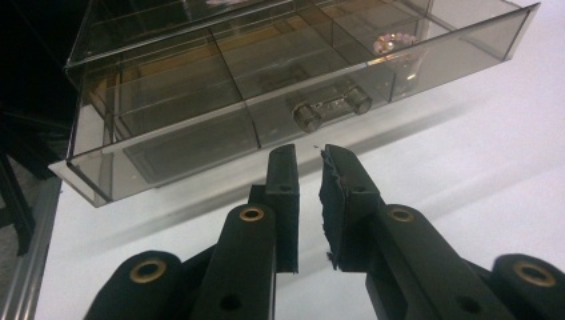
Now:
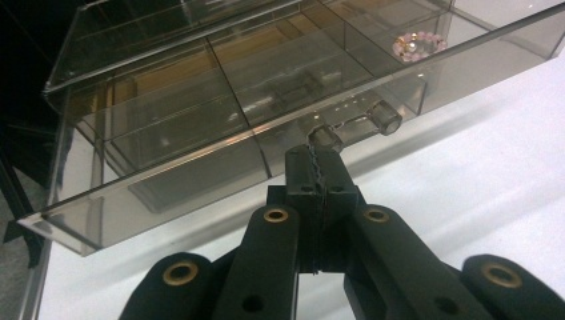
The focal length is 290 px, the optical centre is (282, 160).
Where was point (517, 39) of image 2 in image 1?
[474, 40]
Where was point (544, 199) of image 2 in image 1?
[501, 185]
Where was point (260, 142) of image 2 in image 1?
[252, 113]
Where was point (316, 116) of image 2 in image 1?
[300, 96]
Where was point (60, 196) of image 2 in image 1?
[78, 151]
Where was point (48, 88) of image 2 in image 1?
[69, 64]
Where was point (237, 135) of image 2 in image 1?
[231, 105]
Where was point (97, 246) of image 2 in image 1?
[108, 198]
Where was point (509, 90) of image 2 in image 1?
[481, 91]
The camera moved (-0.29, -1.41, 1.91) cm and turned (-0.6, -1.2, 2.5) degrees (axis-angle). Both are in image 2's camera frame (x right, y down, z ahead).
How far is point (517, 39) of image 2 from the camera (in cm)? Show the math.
In image 1: (474, 40)
Lens distortion: small
Without the rotation = (474, 40) rotated by (0.6, 1.2, -2.5) degrees = (478, 26)
Parallax in x = 478 − 517 = -39 px
Pixels from centre = 478 − 282 = 196 px
Depth = (focal length × move right − pixels from centre × move ahead) ÷ parallax = (290 × (-0.29) − 196 × 1.91) ÷ (-39) = (-84.1 − 374.36) ÷ (-39) = -458.46 ÷ (-39) = 11.8 cm
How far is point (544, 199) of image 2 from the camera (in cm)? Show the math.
In image 1: (501, 185)
Lens distortion: small
Without the rotation = (501, 185) rotated by (0.6, 1.2, -2.5) degrees = (511, 172)
Parallax in x = 511 − 544 = -33 px
Pixels from centre = 511 − 282 = 229 px
Depth = (focal length × move right − pixels from centre × move ahead) ÷ parallax = (290 × (-0.29) − 229 × 1.91) ÷ (-33) = (-84.1 − 437.39) ÷ (-33) = -521.49 ÷ (-33) = 15.8 cm
